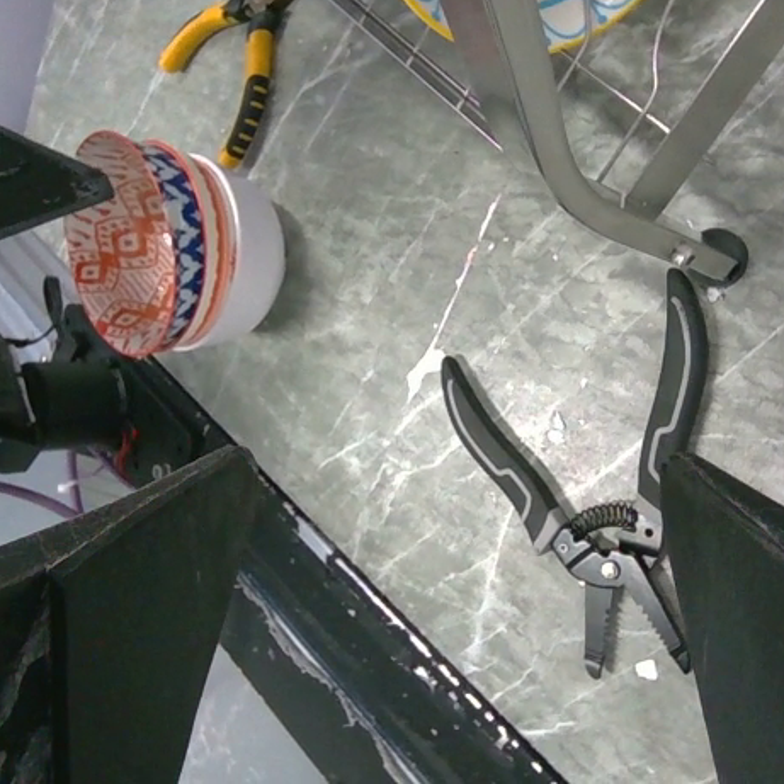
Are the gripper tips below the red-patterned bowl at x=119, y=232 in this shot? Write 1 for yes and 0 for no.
1
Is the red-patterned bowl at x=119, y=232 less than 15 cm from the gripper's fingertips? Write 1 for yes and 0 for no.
0
